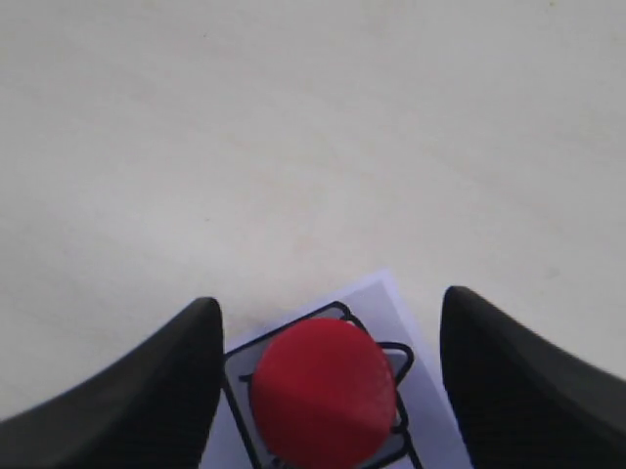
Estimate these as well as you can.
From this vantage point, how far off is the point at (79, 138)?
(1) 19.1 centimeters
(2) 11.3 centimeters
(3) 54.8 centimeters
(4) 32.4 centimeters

1

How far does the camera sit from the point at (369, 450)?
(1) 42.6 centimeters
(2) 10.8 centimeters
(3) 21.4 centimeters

2

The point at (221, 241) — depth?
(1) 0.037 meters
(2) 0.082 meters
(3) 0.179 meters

3

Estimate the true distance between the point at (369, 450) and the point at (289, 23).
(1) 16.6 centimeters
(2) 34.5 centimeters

1

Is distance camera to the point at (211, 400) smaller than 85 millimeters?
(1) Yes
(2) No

2

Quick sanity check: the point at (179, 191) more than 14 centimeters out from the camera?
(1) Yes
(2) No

1

